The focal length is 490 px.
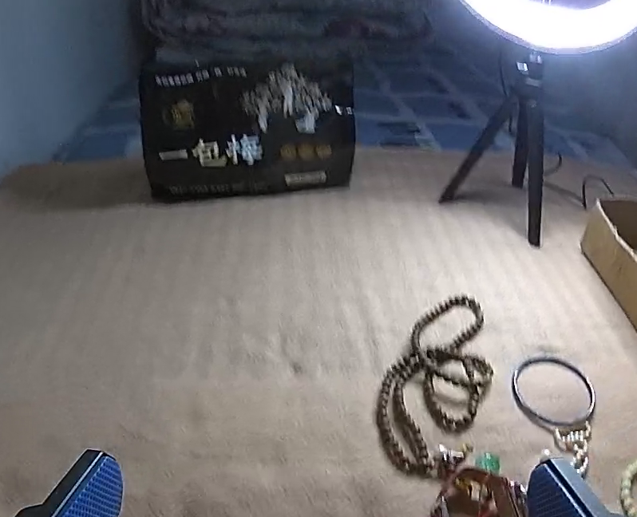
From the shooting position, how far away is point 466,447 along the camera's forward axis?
0.991ft

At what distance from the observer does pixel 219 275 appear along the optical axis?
44.7 cm

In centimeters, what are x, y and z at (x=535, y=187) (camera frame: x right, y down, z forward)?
(23.7, -8.4, 50.3)

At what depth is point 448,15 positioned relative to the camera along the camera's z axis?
3.770ft

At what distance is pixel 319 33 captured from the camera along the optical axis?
1.14 metres

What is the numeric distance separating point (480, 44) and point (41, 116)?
1.24m

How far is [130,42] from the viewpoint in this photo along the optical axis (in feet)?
3.48

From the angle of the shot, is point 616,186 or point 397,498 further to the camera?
point 616,186

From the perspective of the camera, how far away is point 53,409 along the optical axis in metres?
0.32

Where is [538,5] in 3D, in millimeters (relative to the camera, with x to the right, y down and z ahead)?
(218, -263, 416)

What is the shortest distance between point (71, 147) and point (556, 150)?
0.83 m

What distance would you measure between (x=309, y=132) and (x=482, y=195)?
22.7 centimetres

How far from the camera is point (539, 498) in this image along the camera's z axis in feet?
0.31

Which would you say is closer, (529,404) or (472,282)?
(529,404)

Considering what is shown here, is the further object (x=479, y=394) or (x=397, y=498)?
(x=479, y=394)

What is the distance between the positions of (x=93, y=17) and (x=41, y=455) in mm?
878

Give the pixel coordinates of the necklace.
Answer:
(429, 381)

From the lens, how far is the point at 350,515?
0.867ft
